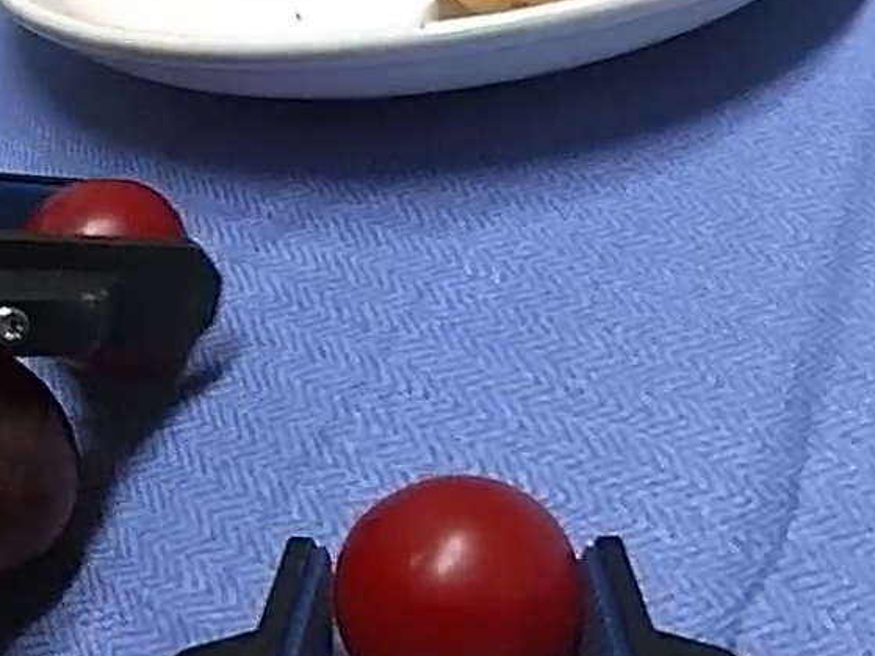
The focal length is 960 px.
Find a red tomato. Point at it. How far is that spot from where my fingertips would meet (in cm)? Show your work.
Where the fingertips would meet: at (456, 596), depth ~ 12.9 cm
Red tomato: at (459, 597), depth ~ 10.4 cm
Forward = object depth - fingertip depth = 10.4 - 12.9 = -2.5 cm
Right of the fingertips ~ 0.0 cm
Down from the fingertips ~ -0.7 cm
Straight-line distance = sqrt(forward**2 + right**2 + down**2) = sqrt((-2.5)**2 + 0.0**2 + (-0.7)**2) = 2.6 cm
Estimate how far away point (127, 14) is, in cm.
23.1
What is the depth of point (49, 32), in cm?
18.2
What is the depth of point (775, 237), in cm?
16.6
